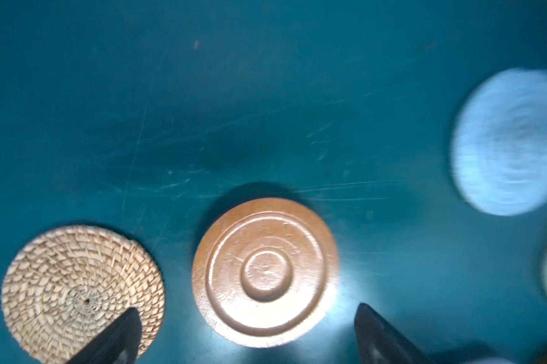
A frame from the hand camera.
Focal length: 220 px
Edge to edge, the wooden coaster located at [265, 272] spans 0.108 m.
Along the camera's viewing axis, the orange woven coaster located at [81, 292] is 0.149 m out.
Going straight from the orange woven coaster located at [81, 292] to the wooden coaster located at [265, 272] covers 0.129 m.
